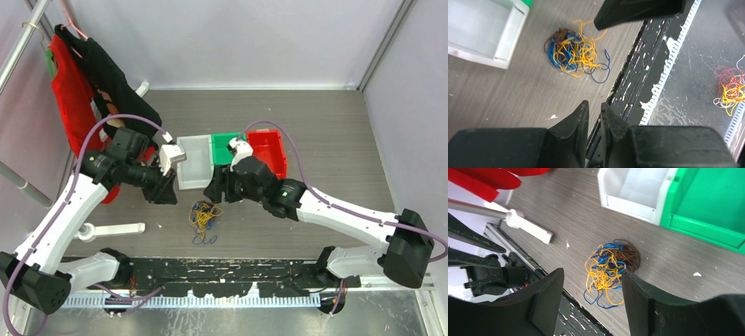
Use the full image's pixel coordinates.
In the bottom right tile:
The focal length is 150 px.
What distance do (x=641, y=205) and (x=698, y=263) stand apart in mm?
133

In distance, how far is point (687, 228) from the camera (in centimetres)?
22.3

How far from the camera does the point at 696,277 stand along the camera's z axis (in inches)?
9.70

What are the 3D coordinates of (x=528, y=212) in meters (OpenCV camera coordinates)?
(-0.210, -0.130, 0.475)

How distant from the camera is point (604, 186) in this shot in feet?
0.891

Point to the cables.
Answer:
(610, 270)

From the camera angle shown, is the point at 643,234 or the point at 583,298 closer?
the point at 643,234

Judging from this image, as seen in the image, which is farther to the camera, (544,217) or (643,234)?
(544,217)

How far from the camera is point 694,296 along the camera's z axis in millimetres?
246

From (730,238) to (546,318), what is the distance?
9.41 inches

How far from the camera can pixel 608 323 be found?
0.321 m

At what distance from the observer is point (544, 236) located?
398 millimetres

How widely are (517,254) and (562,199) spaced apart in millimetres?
234

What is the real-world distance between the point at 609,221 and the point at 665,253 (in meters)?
0.132

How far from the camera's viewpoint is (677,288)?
0.260 meters

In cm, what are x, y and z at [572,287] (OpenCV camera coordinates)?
(-5.4, 8.3, 37.3)

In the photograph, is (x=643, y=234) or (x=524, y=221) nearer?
(x=643, y=234)

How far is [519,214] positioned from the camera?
469mm
